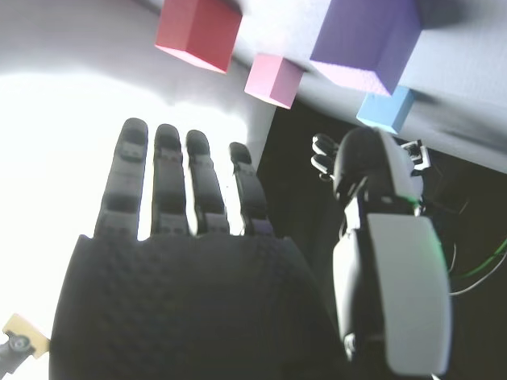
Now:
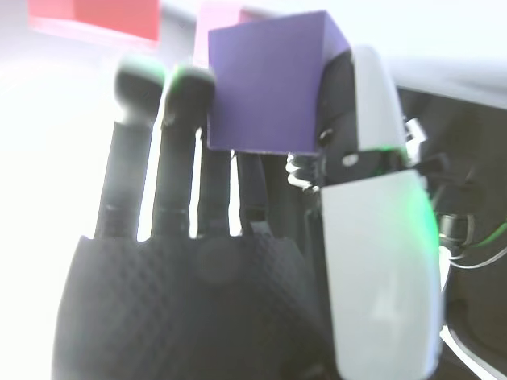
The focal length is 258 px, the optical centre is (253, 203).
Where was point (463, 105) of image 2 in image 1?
[466, 165]
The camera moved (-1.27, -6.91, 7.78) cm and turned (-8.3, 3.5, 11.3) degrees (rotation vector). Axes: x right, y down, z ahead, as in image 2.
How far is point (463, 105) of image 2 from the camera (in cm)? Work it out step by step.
Same point in image 1: (466, 165)
Lens distortion: too large to triangulate
Depth by eye ≈ 60.2 cm
